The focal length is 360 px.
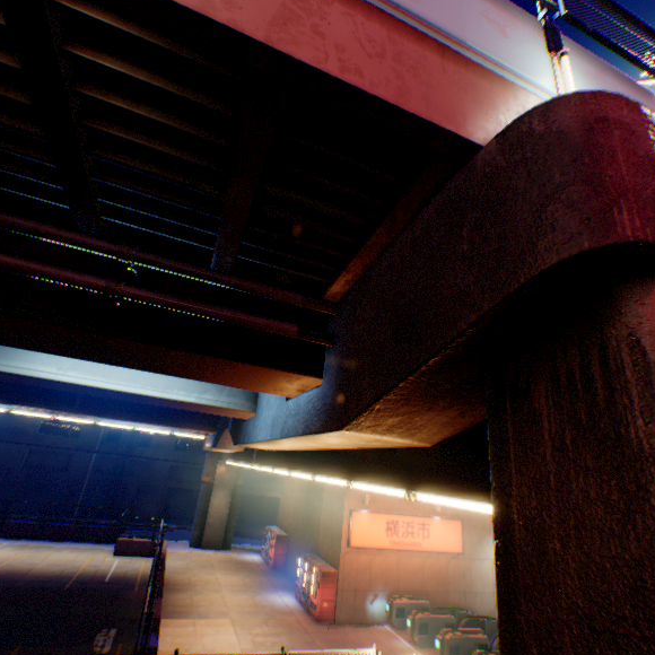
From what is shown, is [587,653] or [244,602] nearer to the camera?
[587,653]

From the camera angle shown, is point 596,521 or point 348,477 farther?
point 348,477

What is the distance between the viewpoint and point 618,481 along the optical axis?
2.13 metres

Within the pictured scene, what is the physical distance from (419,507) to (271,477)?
25276 mm

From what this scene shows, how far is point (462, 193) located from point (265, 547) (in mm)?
29046

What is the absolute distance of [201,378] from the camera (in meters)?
6.77

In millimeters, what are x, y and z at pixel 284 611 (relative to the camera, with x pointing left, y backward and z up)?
(2062, -16983, -13362)

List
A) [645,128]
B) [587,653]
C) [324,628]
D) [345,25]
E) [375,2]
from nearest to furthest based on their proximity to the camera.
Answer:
[587,653]
[645,128]
[345,25]
[375,2]
[324,628]

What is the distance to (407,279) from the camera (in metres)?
3.89

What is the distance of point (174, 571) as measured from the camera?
67.6 feet

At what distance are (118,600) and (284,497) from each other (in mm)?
13165

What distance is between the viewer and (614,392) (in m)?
2.25

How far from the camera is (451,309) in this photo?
3060 millimetres

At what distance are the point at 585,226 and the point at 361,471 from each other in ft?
18.8

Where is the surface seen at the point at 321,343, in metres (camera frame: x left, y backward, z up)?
(0.10, -5.61, -0.26)

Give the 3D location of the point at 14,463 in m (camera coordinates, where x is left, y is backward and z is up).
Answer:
(28.68, -32.59, -12.47)

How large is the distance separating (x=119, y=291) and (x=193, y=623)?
53.0ft

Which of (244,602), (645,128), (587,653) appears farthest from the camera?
(244,602)

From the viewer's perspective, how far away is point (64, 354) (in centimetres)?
608

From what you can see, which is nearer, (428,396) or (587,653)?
(587,653)

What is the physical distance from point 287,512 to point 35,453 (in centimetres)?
2574

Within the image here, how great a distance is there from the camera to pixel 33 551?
2101 centimetres

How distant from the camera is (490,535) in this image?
20.7 metres
